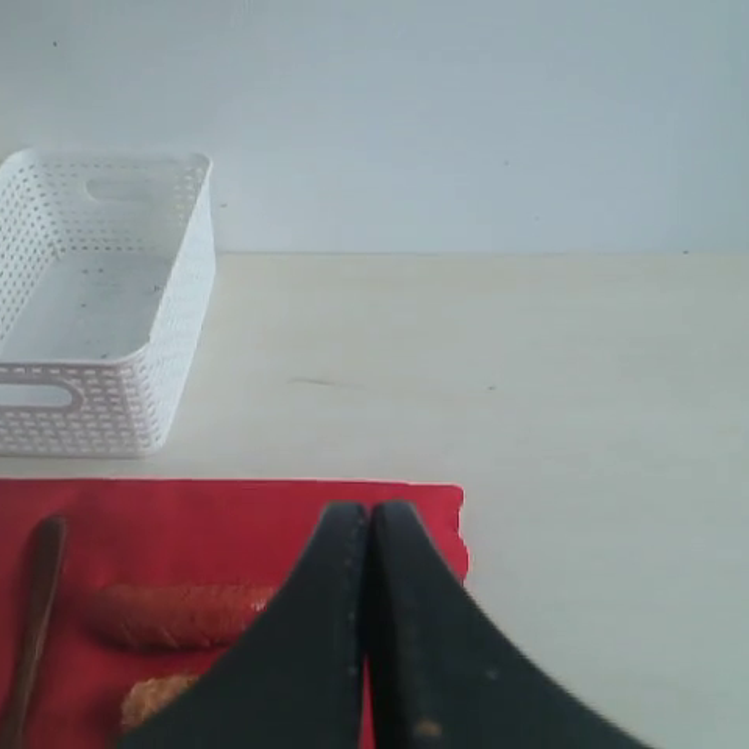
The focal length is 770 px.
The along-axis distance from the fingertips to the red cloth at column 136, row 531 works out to 255 millimetres.
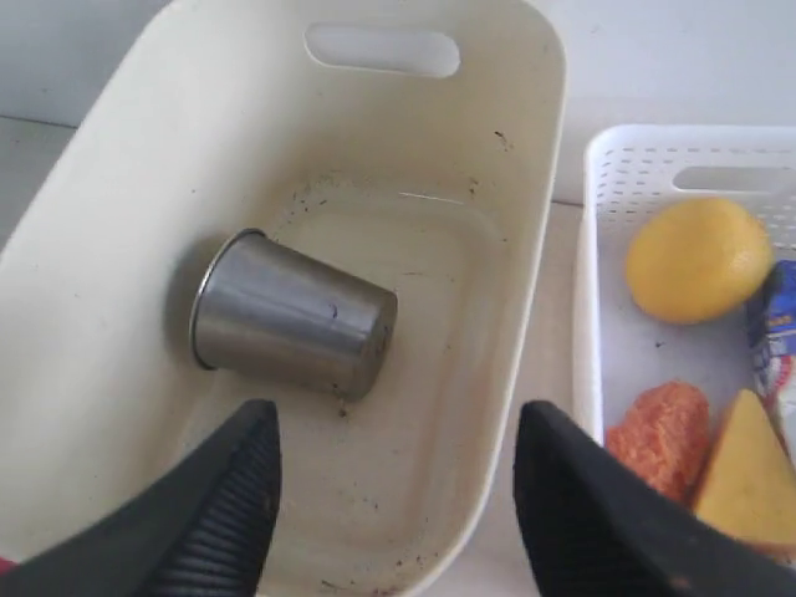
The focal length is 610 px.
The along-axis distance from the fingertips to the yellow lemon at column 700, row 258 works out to 163 millimetres.
